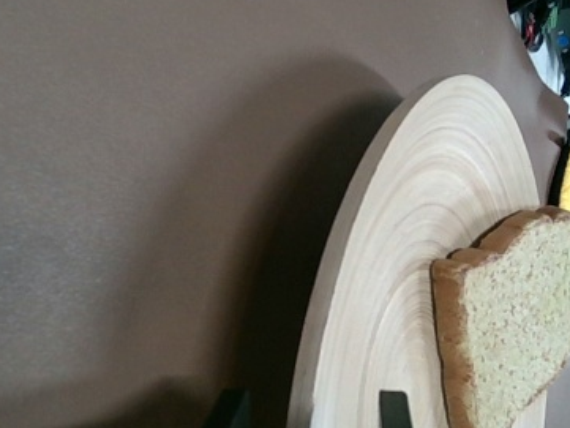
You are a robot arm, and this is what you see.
Operator: Give the pixel coordinates of the bread.
Robot: <512, 329>
Operator: quick check: point <280, 332> or point <477, 172> closer to cam?
Robot: Point <280, 332> is in front.
Operator: Need to know the nearer one: point <457, 315> or point <158, 97>.
Robot: Should be point <158, 97>.
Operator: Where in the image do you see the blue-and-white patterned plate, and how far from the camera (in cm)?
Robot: I don't see a blue-and-white patterned plate.
Operator: Locate a plate with one point.
Robot: <425, 196>
